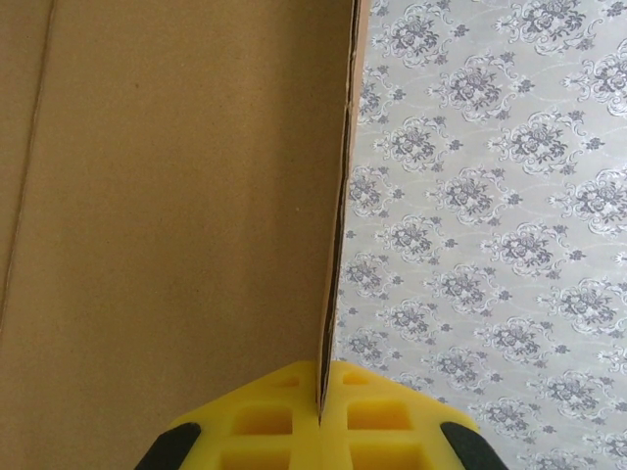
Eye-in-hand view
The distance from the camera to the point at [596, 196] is 38.3 cm.
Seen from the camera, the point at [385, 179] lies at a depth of 47.5 cm.
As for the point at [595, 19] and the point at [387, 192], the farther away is the point at [387, 192].
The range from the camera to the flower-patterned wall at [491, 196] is 42.7 cm.
